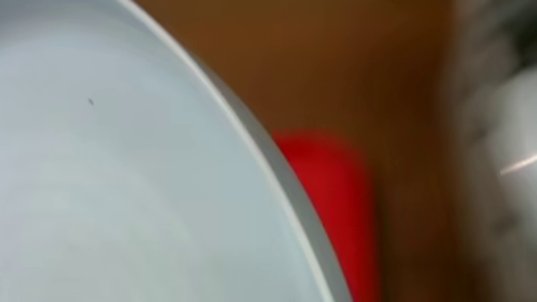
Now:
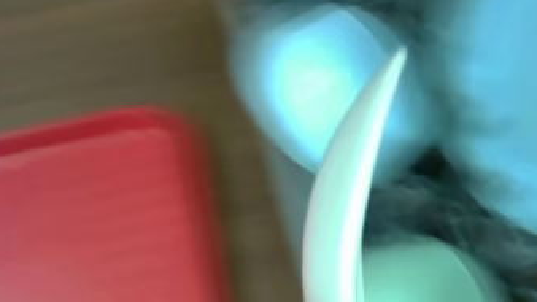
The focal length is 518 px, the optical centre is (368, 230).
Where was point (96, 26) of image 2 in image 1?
[263, 47]
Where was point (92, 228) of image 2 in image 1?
hidden
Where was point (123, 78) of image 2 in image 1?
[285, 105]
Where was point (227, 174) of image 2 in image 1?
[388, 224]
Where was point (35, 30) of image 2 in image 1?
[201, 46]
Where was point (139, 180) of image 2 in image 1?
hidden
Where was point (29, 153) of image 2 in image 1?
hidden
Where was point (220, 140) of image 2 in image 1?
[382, 186]
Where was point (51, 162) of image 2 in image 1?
hidden
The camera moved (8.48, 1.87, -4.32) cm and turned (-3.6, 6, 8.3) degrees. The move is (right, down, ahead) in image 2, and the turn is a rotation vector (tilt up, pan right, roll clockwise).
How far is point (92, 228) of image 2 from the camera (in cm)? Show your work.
Same point in image 1: hidden, so can't triangulate
Depth by eye ≈ 39.4 cm
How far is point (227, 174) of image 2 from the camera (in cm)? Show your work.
Same point in image 1: (388, 224)
Lens distortion: small
Without the rotation = (388, 224) rotated by (3.6, -6, -8.3) degrees = (330, 193)
Disparity in x = 330 − 227 = 103 px
Pixels from centre = 330 − 368 = -38 px
Depth = (focal length × move right − pixels from centre × move ahead) ÷ disparity = (518 × 8.48 − (-38) × (-4.32)) ÷ 103 = (4392.64 − 164.16) ÷ 103 = 4228.48 ÷ 103 = 41.1 cm
